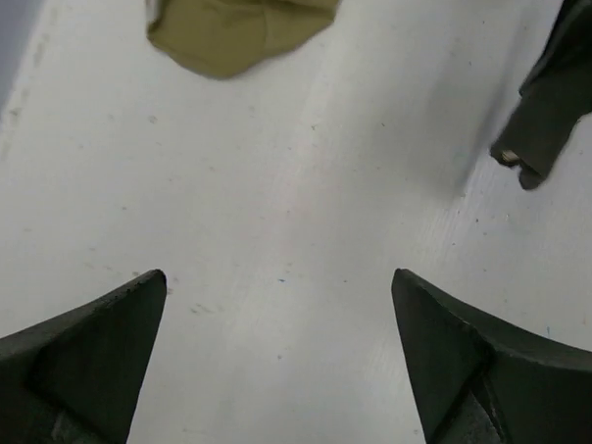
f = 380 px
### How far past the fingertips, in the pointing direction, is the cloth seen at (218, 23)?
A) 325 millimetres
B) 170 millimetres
A

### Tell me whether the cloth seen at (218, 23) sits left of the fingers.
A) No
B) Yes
B

